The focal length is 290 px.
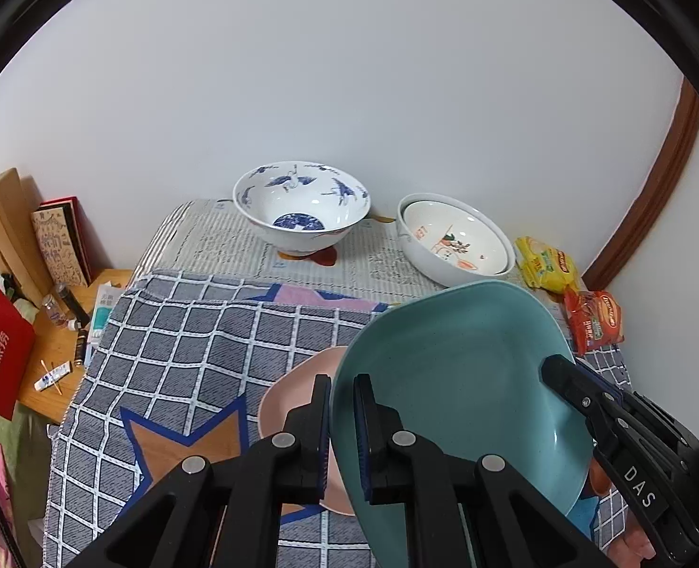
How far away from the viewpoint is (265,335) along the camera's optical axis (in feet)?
0.955

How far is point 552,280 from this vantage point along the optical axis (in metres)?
0.447

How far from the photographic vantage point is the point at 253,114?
14.56 inches

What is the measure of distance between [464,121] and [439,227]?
0.192m

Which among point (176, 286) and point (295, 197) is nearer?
point (176, 286)

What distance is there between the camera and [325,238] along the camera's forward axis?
0.341 metres

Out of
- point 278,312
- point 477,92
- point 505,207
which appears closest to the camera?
point 278,312

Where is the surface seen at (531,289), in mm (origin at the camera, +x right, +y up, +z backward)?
(343, -3, -472)

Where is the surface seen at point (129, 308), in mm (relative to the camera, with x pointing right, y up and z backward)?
(-267, -23, -278)

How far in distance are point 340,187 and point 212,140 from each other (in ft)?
0.740

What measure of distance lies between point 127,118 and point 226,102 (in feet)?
0.621

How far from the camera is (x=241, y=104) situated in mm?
356

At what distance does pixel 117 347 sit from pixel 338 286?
0.934ft

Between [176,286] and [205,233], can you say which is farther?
[205,233]

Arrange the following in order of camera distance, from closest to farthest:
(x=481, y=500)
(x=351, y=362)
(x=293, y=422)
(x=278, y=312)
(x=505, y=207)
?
(x=481, y=500)
(x=293, y=422)
(x=351, y=362)
(x=278, y=312)
(x=505, y=207)

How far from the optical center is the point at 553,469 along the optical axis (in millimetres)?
115

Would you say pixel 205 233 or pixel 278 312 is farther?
pixel 205 233

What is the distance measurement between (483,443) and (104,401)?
320mm

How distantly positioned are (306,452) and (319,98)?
17.14 inches

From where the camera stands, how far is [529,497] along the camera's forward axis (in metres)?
0.046

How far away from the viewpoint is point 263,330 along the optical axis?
0.294 metres

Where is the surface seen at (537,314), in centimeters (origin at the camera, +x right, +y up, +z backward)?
(10.9, -1.5, -14.3)

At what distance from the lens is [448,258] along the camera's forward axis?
0.443 m
